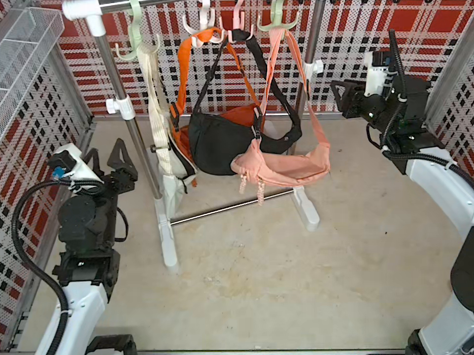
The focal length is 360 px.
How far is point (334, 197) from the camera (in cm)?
104.2
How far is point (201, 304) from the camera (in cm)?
85.0
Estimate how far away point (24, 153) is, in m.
0.939
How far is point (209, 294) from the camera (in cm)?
86.0
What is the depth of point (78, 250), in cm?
58.2
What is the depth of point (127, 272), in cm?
90.8
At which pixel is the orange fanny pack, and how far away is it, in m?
(182, 131), 0.834 m
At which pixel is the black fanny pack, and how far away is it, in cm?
(215, 143), 83.4 cm
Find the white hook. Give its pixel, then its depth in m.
(207, 17), 0.646 m
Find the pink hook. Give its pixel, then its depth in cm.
(239, 22), 65.0 cm
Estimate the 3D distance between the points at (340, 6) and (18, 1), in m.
0.831
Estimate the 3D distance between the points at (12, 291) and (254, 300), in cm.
59.4
